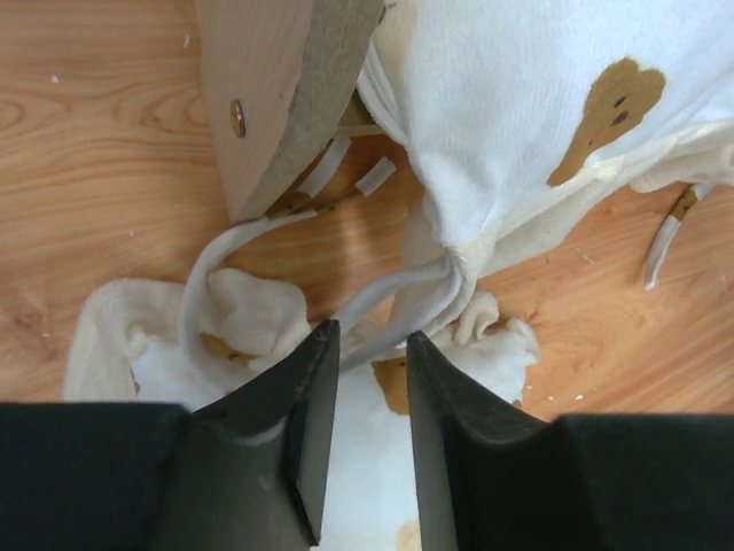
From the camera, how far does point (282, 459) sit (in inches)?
2.38

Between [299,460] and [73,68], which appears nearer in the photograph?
[299,460]

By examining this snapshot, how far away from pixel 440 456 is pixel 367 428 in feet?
0.436

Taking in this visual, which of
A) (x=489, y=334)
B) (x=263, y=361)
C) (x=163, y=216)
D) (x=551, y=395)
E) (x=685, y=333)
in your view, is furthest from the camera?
(x=685, y=333)

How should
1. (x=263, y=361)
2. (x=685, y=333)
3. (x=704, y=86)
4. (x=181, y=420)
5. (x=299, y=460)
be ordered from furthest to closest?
(x=685, y=333) > (x=263, y=361) > (x=704, y=86) > (x=299, y=460) > (x=181, y=420)

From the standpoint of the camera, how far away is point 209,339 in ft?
0.652

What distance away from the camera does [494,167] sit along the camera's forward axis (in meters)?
0.116

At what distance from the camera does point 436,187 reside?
0.382 feet

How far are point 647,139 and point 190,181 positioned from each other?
7.98 inches

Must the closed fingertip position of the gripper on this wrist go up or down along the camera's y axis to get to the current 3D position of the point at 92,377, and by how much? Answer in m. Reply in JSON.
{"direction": "down", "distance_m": 0.022}

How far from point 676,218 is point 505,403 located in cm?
36.0

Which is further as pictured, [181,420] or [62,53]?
[62,53]

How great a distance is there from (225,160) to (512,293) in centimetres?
20.0

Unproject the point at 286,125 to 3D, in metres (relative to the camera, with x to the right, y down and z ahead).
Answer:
(-0.020, -0.034, 0.100)

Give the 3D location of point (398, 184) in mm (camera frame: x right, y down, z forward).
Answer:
(15, -58, 274)

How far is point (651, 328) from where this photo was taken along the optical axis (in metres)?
0.353

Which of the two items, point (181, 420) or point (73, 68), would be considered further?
point (73, 68)

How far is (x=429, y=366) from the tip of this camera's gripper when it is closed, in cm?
4.7

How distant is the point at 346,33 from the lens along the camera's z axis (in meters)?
0.078

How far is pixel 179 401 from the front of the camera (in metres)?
0.180

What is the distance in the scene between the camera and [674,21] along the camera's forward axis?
10.7 cm

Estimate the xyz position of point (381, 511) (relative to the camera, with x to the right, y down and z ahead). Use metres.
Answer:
(0.003, 0.099, 0.190)

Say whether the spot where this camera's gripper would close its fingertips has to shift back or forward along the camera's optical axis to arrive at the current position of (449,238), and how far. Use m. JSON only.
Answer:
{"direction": "back", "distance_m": 0.029}

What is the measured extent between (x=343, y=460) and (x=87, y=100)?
0.207 meters

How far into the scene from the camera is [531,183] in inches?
4.95

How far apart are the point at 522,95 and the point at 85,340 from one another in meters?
0.186

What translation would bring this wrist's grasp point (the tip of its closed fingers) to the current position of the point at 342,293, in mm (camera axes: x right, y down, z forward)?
(-17, -11, 109)
